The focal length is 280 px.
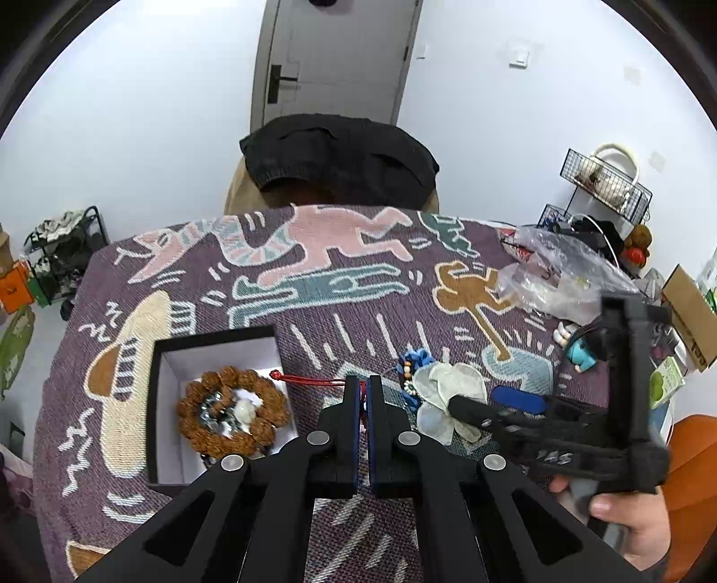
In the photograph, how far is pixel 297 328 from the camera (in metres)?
0.283

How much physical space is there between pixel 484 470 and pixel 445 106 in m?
1.509

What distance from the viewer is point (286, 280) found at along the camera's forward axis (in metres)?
0.334

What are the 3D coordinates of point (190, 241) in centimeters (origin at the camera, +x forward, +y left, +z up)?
(34.7, 25.5, 10.5)

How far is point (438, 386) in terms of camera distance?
226 mm

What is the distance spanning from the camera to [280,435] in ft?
0.612

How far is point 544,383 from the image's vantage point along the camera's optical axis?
0.276 meters

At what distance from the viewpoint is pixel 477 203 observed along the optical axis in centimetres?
106.1

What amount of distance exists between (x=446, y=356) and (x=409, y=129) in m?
1.567

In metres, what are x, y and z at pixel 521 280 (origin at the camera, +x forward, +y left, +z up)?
(0.383, -0.254, 0.049)

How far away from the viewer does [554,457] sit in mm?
110

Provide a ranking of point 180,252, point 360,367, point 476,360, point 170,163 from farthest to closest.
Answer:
point 170,163, point 180,252, point 476,360, point 360,367

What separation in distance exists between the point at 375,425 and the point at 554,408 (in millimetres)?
190

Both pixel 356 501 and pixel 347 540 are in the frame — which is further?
pixel 356 501

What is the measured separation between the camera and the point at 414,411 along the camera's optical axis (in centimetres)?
22.6

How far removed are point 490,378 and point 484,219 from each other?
980 millimetres

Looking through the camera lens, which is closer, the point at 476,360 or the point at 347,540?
the point at 347,540
